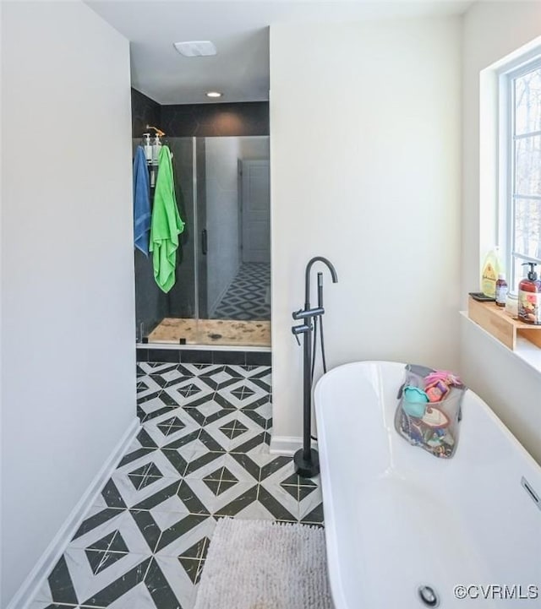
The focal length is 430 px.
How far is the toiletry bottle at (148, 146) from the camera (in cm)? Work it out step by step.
Endpoints: (146, 133), (149, 164)
True size ≈ 27.8 cm
Apparent size = √((149 − 146)² + (164 − 133)²) = 31 px
Depth = focal length × true size / apparent size = 430 × 27.8 / 31 = 385.6 cm
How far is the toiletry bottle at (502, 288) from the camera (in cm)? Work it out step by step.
Endpoints: (502, 274), (500, 306)
True size ≈ 15.1 cm
Apparent size = √((502 − 500)² + (306 − 274)²) = 32 px
Depth = focal length × true size / apparent size = 430 × 15.1 / 32 = 202.9 cm
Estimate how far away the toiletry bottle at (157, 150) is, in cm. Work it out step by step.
Endpoints: (158, 136), (153, 165)
True size ≈ 25.5 cm
Apparent size = √((158 − 153)² + (165 − 136)²) = 29 px
Depth = focal length × true size / apparent size = 430 × 25.5 / 29 = 378.1 cm
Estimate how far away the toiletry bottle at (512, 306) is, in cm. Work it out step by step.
Endpoints: (511, 291), (511, 317)
True size ≈ 11.7 cm
Apparent size = 317 − 291 = 26 px
Depth = focal length × true size / apparent size = 430 × 11.7 / 26 = 193.5 cm
